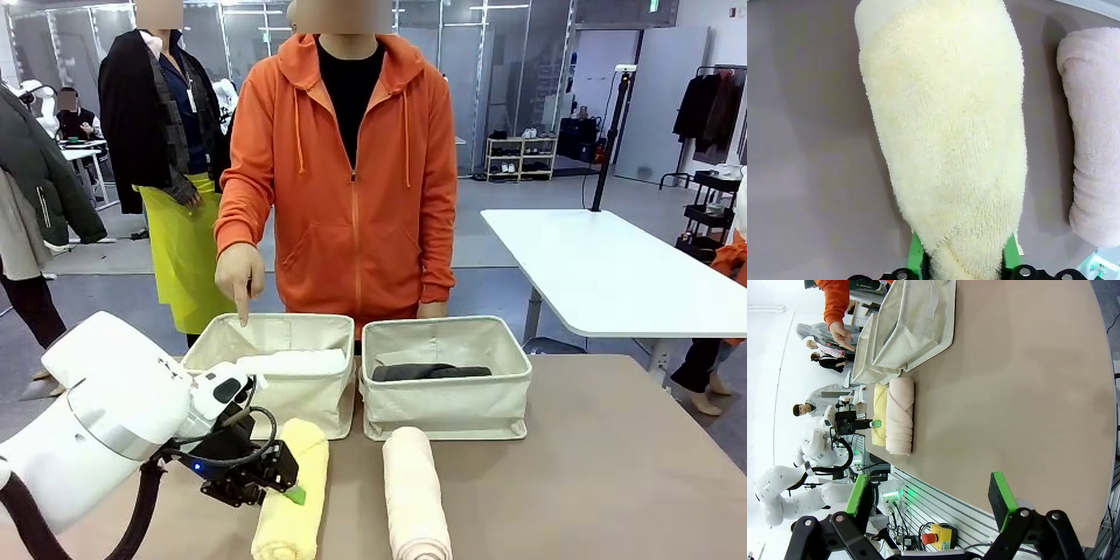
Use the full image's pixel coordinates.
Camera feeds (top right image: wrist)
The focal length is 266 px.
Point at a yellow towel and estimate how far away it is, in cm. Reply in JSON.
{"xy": [946, 134], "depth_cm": 10.2}
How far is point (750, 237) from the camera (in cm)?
11.9
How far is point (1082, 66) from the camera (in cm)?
19.0
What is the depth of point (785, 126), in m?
0.125
